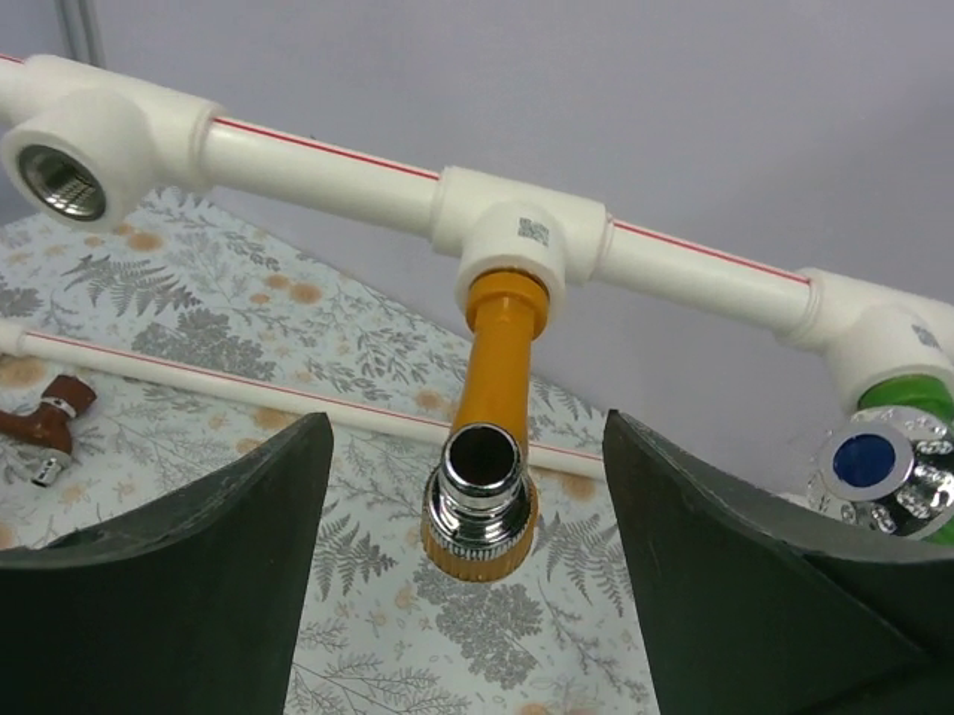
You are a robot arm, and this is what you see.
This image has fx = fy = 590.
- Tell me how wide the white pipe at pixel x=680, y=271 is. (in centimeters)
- 2.2 cm.
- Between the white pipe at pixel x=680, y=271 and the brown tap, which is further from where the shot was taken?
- The brown tap.
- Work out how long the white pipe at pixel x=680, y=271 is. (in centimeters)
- 8.3 cm.
